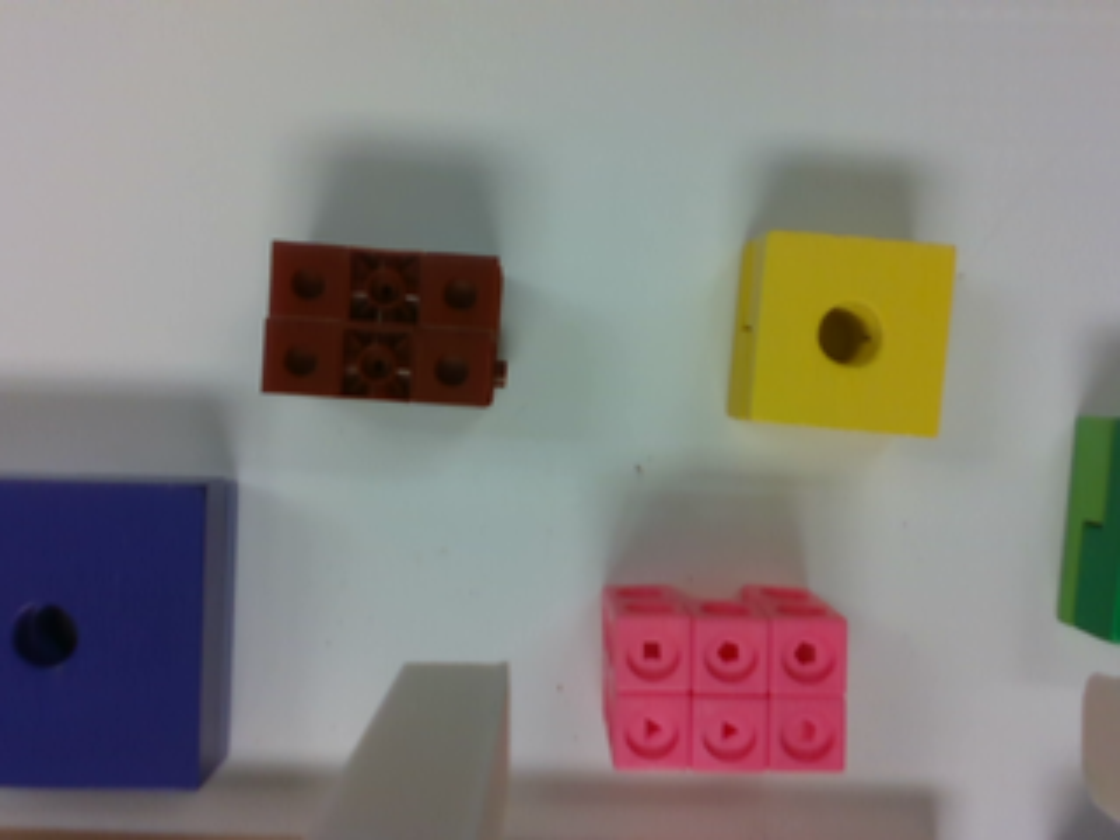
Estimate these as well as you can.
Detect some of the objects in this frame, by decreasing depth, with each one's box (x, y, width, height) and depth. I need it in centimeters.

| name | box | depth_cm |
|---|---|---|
| yellow cube block | [728, 231, 228, 207] | 30.2 |
| pink cube block | [770, 696, 77, 78] | 27.7 |
| blue cube block | [0, 480, 234, 308] | 27.7 |
| pink cube block | [693, 696, 77, 78] | 27.5 |
| brown cube block | [343, 326, 70, 76] | 27.4 |
| pink cube block | [609, 693, 81, 77] | 27.4 |
| pink cube block | [742, 588, 105, 108] | 27.4 |
| pink cube block | [690, 602, 80, 94] | 27.4 |
| pink cube block | [602, 588, 91, 105] | 27.3 |
| brown cube block | [420, 252, 84, 80] | 27.3 |
| brown cube block | [262, 318, 81, 78] | 27.3 |
| brown cube block | [413, 329, 91, 77] | 27.3 |
| brown cube block | [350, 248, 74, 78] | 27.2 |
| brown cube block | [270, 242, 80, 76] | 27.0 |

